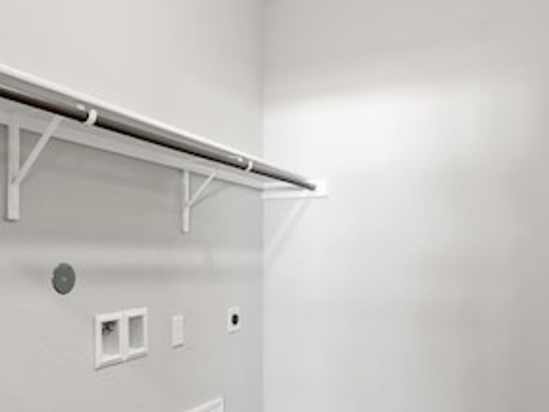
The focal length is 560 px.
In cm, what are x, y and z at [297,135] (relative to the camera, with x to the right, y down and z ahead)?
(11, -36, 304)

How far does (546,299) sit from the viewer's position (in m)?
2.53

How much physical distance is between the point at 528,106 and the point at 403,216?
2.36 ft

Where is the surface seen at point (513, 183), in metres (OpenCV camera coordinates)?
(1.06, -0.09, 2.61)

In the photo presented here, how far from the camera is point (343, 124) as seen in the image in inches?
116

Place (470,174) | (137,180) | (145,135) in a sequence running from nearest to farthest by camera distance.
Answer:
(145,135) < (137,180) < (470,174)

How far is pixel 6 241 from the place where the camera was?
4.97ft

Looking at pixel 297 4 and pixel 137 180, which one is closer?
pixel 137 180

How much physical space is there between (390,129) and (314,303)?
95 cm

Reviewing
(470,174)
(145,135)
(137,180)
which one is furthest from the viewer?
(470,174)

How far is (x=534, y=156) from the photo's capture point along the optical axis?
8.50 feet

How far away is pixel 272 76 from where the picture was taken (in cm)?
313

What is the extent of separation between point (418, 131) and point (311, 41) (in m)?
0.77

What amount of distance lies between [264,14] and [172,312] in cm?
181

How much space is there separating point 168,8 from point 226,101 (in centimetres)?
55

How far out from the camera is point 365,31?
2.96 metres

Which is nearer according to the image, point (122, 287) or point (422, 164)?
point (122, 287)

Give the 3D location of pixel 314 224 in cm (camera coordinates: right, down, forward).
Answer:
(20, 10, 295)

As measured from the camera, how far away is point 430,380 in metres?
2.66

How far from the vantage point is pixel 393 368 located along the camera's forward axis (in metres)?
2.74

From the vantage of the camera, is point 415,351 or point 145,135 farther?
point 415,351

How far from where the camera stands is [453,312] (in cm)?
266

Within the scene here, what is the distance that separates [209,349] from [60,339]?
92 centimetres
